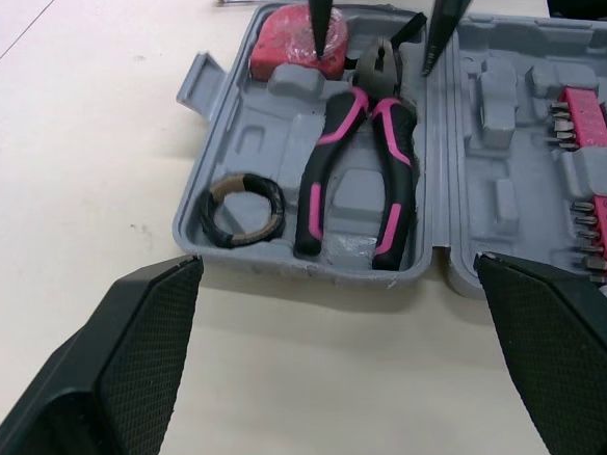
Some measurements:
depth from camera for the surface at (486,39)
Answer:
I'd estimate 265 mm.
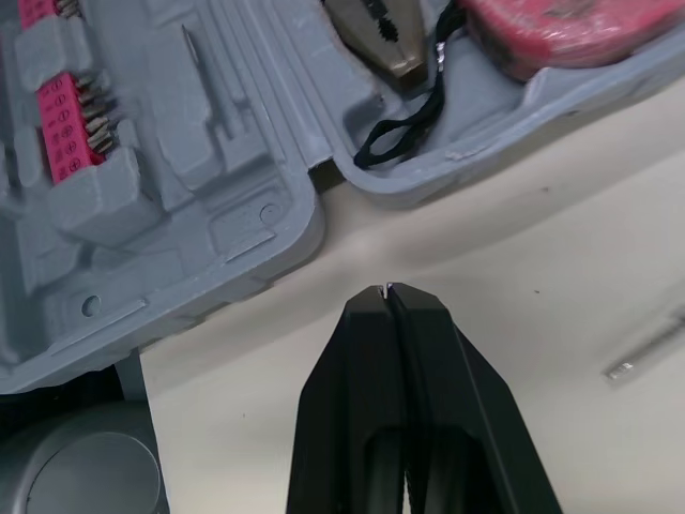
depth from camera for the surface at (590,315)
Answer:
I'd estimate 124 mm.
